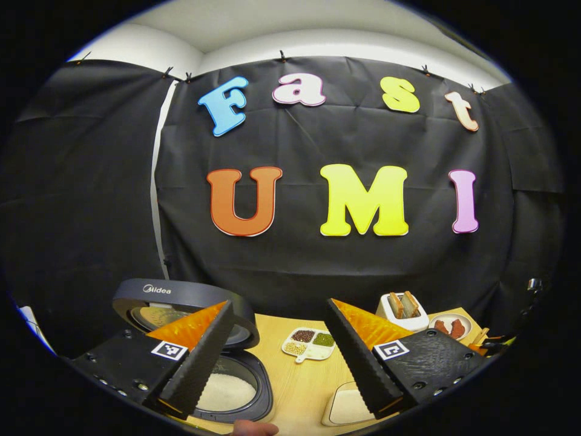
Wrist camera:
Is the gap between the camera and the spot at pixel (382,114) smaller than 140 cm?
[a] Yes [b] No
[a] Yes
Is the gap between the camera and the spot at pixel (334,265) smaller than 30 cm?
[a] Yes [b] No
[b] No
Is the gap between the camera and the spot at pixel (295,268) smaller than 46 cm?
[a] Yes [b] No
[b] No
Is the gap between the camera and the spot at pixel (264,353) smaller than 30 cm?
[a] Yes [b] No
[b] No
